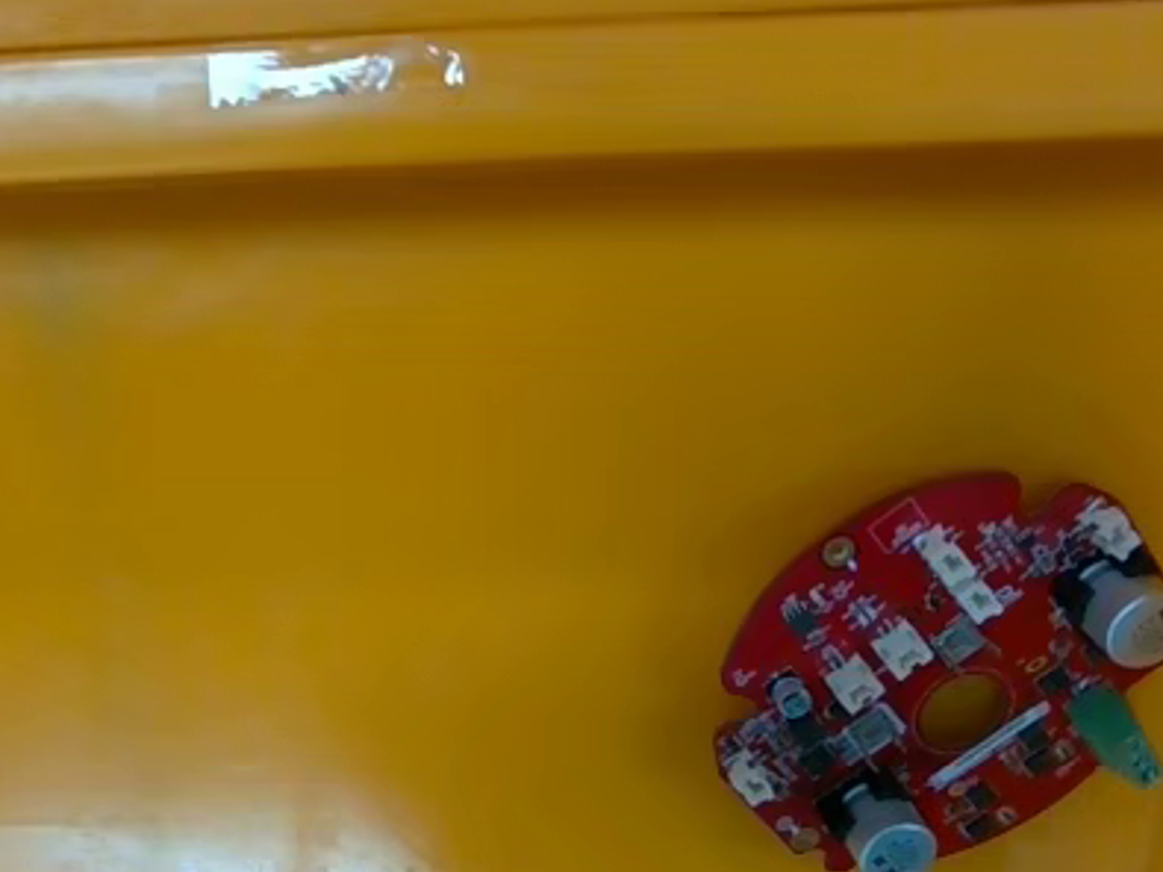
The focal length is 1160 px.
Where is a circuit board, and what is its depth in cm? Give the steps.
Position in the image: (843, 673)
Edge pixels: (743, 800), (1138, 537)
Apparent span = √((1138 − 743)² + (800 − 537)²) = 475 px
Actual span ≈ 8.7 cm
Depth = focal length × actual span ÷ apparent span = 1160 × 8.7 ÷ 475 = 21.2 cm
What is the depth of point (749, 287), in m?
0.210
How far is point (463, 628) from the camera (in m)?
0.235
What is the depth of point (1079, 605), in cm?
21.3
